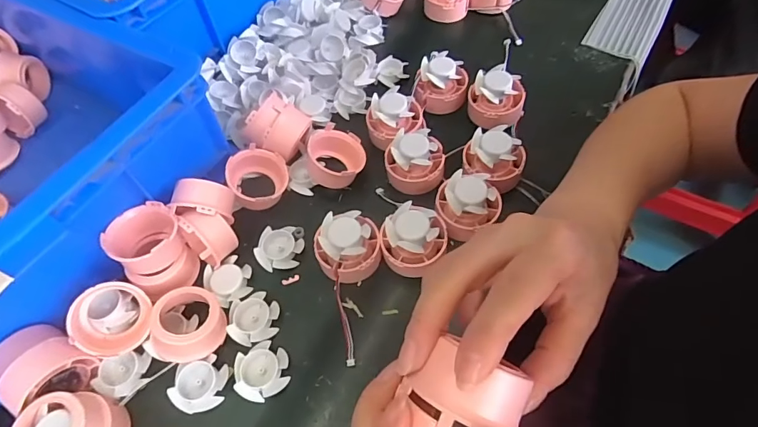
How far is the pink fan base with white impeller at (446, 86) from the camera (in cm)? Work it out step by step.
Endpoints: (443, 51), (443, 114)
Physical span ≈ 6.6 cm
Apparent span = 114 - 51 = 63 px
Focal length ≈ 440 px
Depth = focal length · physical span / apparent span = 440 · 6.6 / 63 = 46.1 cm
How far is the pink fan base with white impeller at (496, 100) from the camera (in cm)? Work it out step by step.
Endpoints: (496, 65), (496, 126)
Physical span ≈ 6.0 cm
Apparent span = 126 - 65 = 61 px
Depth = focal length · physical span / apparent span = 440 · 6.0 / 61 = 43.3 cm
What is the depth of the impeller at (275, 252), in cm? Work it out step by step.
Endpoints: (253, 249), (303, 249)
Physical span ≈ 4.4 cm
Apparent span = 303 - 253 = 50 px
Depth = focal length · physical span / apparent span = 440 · 4.4 / 50 = 38.7 cm
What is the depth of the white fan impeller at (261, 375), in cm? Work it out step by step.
Endpoints: (262, 341), (261, 403)
Physical span ≈ 4.6 cm
Apparent span = √((262 - 261)² + (403 - 341)²) = 62 px
Depth = focal length · physical span / apparent span = 440 · 4.6 / 62 = 32.6 cm
